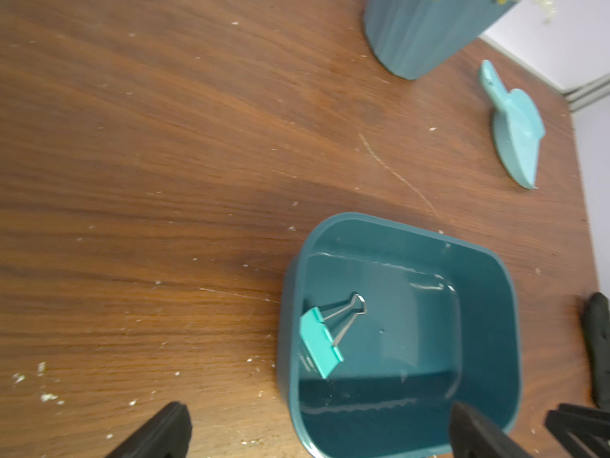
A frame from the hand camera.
<question>What is the depth value of the teal binder clip at [319, 341] (centimeters)? Digits only.</question>
<answer>23.3</answer>
<question>What distance along the pointing axis separates the jaws from the dark teal storage box at [431, 350] (centimeters)? Digits only.</question>
<answer>16.1</answer>
<question>am i left of the dark teal storage box at [431, 350]</question>
<answer>Yes</answer>
